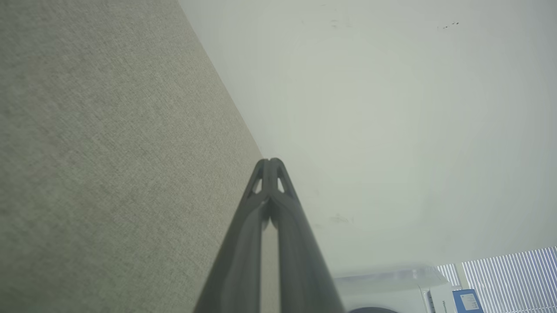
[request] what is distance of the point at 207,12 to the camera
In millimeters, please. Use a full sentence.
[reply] From where the picture was taken, the point at 207,12 is about 505 mm away.
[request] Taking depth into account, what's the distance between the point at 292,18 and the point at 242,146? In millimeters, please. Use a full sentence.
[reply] The direct distance between the point at 292,18 and the point at 242,146 works out to 339 mm.
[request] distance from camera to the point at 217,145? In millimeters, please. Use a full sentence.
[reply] In camera coordinates, the point at 217,145 has a depth of 307 mm.
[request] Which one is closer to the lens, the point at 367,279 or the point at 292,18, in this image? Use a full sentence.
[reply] For the point at 367,279 versus the point at 292,18, closer to the camera is the point at 292,18.
